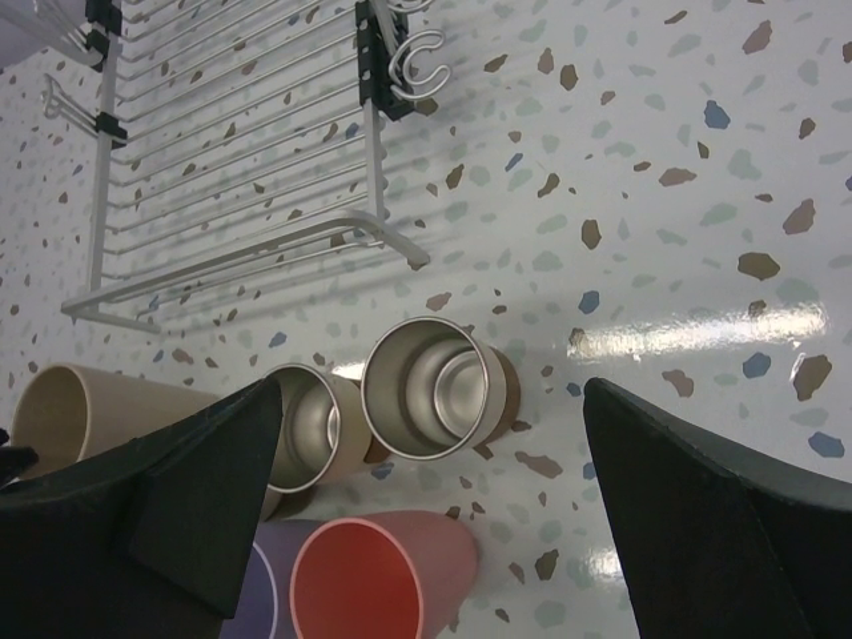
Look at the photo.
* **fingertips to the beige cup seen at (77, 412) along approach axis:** 0.116 m
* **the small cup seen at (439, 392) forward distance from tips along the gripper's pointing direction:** 0.117 m
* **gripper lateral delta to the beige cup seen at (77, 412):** 0.266 m left
